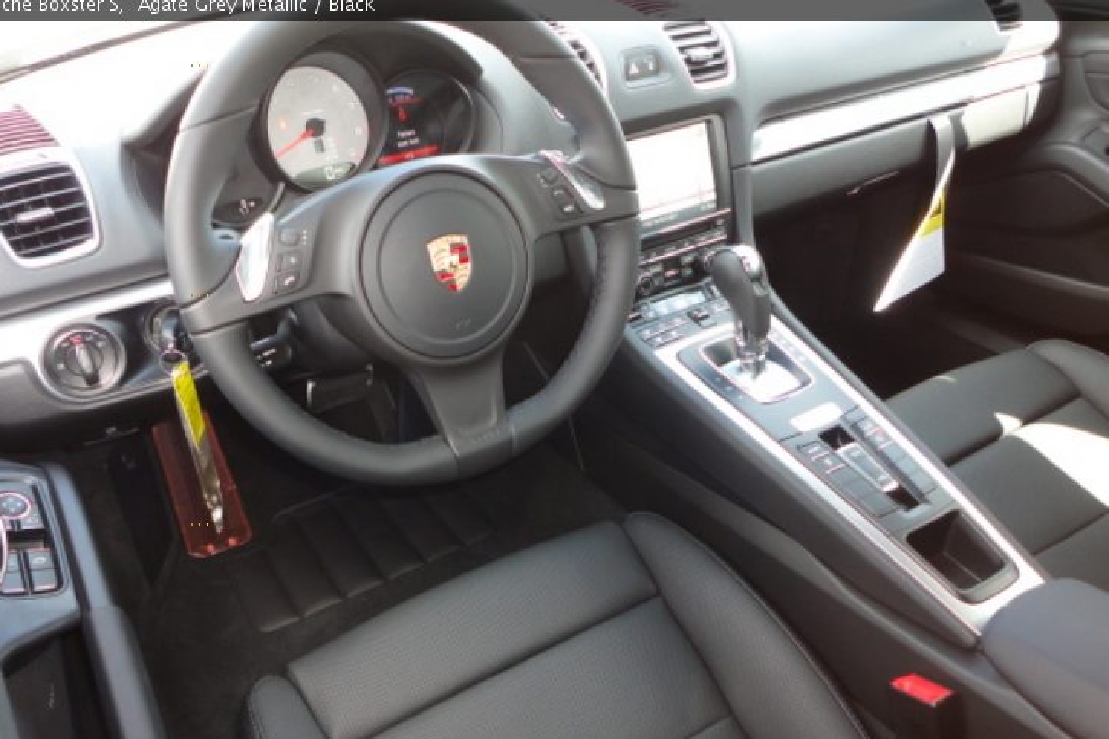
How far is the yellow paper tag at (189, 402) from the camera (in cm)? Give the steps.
Edges: (176, 362), (201, 444)
Real size ≈ 10.8 cm
Size in the image = √((201 − 176)² + (444 − 362)²) = 86 px
Focal length ≈ 1020 px
Distance = focal length × real size / size in the image = 1020 × 10.8 / 86 = 128.1 cm
